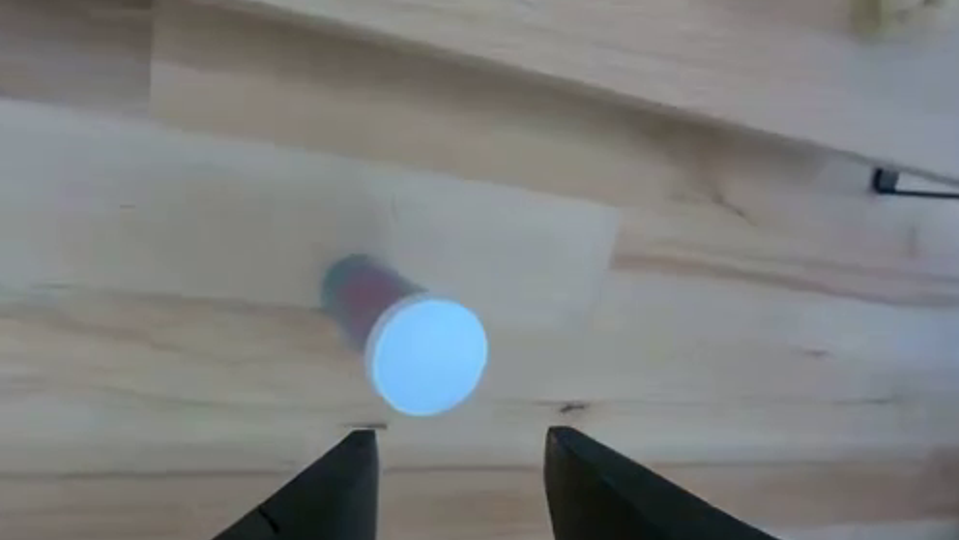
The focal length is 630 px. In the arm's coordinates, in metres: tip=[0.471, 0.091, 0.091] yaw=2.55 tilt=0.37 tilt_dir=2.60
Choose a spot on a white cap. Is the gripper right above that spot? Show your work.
White cap: pixel (426, 353)
Going straight down, the gripper lands at: (405, 399)
Error right in the image ≈ 0.005 m
Error up in the image ≈ 0.009 m
Image right, in the arm's axes = (cos(yaw), sin(yaw)) = (cos(2.55), sin(2.55)) = (-0.830, 0.558)
Image up, in the arm's axes = (-sin(yaw), cos(yaw)) = (-0.558, -0.830)
Move = error right * image right + error up * image up = 0.005 * (-0.830, 0.558) + 0.009 * (-0.558, -0.830) = (-0.009, -0.005) m
Target = tip + move = (0.471, 0.091) + (-0.009, -0.005) = (0.462, 0.086) m
Length of the move = sqrt((-0.009)^2 + (-0.005)^2) = 0.010 m
Lined up (within 0.02 m)? 0.010 < 0.02, so yes
